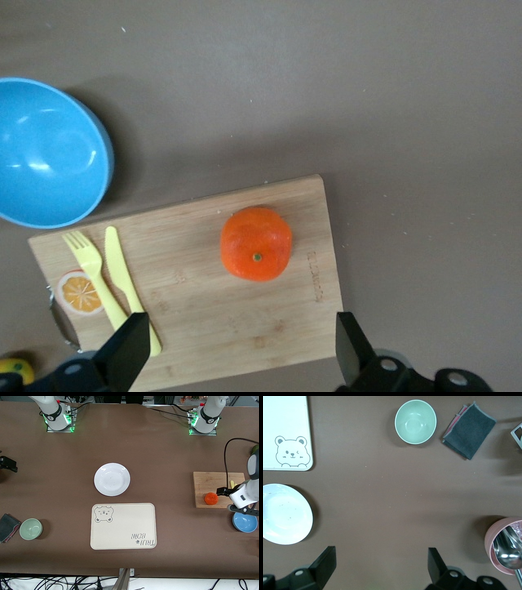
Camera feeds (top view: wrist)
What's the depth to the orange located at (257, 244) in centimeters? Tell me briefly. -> Estimated at 29.3 cm.
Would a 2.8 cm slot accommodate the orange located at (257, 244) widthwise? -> no
